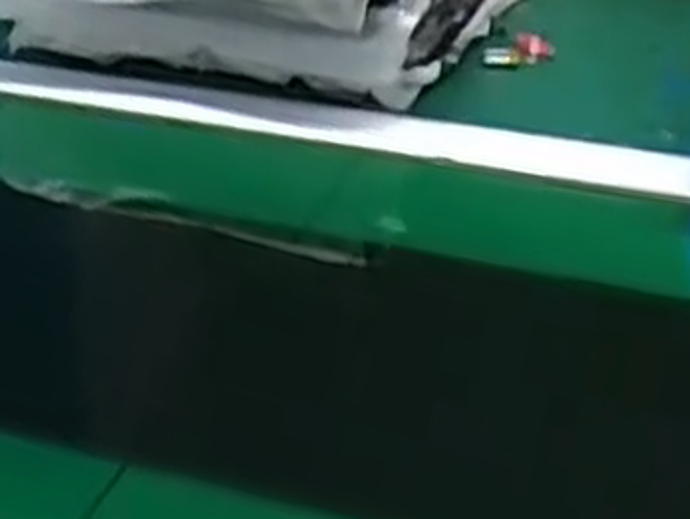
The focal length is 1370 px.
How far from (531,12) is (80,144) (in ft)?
1.066

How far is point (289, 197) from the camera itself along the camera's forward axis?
2.898 feet

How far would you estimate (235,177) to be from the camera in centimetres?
89.1

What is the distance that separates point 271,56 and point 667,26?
10.74 inches

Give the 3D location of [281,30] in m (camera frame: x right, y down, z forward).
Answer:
(-0.038, -0.136, 0.823)

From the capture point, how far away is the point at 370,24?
78.9 cm

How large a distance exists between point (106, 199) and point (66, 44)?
0.340 feet

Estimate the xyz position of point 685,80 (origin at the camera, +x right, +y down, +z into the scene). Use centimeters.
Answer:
(20.4, -10.8, 85.4)

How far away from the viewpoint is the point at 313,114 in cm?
85.7

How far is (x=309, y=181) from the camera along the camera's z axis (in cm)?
87.5

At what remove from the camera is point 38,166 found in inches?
35.43

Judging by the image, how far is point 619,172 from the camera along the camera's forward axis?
0.772m

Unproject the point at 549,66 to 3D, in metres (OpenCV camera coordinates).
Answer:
(0.128, -0.122, 0.885)

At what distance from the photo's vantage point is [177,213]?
35.70 inches

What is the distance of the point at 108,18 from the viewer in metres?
0.863

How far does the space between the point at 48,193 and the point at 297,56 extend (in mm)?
205

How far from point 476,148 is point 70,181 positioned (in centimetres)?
27.7
